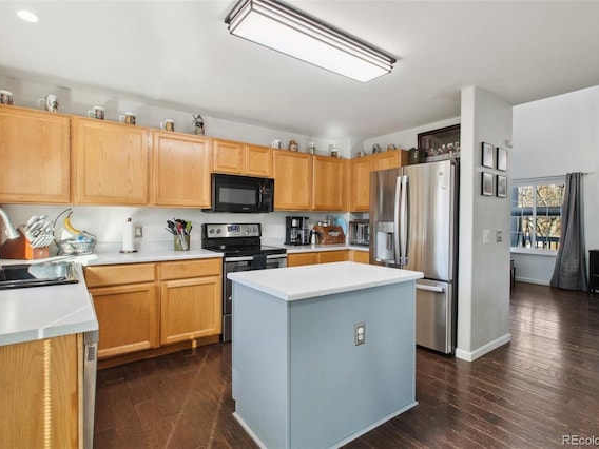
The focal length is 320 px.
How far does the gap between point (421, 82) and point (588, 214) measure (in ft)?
17.0

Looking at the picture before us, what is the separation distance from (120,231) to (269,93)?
2033 millimetres

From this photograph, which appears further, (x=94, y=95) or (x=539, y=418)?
(x=94, y=95)

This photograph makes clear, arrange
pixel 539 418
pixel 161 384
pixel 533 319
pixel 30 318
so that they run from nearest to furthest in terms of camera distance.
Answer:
pixel 30 318 → pixel 539 418 → pixel 161 384 → pixel 533 319

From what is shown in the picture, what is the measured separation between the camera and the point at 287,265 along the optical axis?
3681 millimetres

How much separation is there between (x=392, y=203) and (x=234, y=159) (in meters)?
1.83

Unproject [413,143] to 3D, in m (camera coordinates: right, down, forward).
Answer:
(1.53, -1.08, 4.26)

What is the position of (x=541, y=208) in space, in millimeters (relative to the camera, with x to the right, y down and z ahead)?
(4908, -331, 6515)

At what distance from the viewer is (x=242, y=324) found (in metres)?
1.93

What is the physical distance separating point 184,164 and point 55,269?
1605 mm

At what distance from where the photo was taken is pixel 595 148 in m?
5.68

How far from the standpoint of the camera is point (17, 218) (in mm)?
2722

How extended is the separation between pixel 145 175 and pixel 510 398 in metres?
3.51

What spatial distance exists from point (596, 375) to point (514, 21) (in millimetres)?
2752

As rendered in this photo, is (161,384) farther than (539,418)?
Yes

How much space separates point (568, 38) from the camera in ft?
6.86

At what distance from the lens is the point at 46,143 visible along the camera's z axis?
101 inches

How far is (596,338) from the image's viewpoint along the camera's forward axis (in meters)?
3.41

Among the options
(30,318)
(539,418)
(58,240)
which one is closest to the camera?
(30,318)

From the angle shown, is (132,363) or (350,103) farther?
(350,103)

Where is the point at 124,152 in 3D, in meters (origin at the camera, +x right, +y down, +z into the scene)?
(-1.64, -0.68, 2.92)

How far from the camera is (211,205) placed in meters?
3.42

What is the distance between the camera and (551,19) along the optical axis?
189 cm
